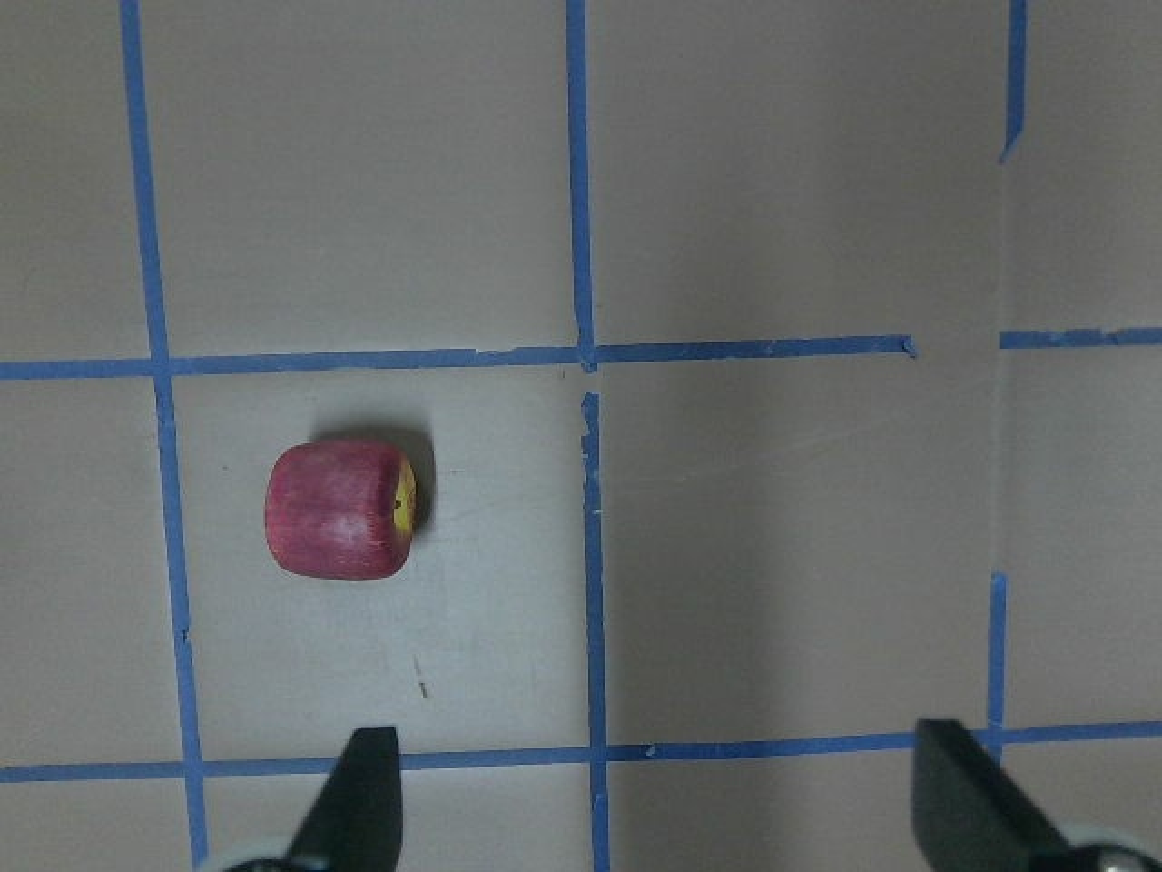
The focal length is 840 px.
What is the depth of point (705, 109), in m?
0.460
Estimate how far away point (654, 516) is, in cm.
48.7
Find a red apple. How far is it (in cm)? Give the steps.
Pixel: (342, 511)
Edge pixels: (264, 510), (416, 510)
Size in the image = 416 − 264 = 152 px
Real size ≈ 7.7 cm
Depth = focal length × real size / size in the image = 840 × 7.7 / 152 = 42.6 cm
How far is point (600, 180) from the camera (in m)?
0.463
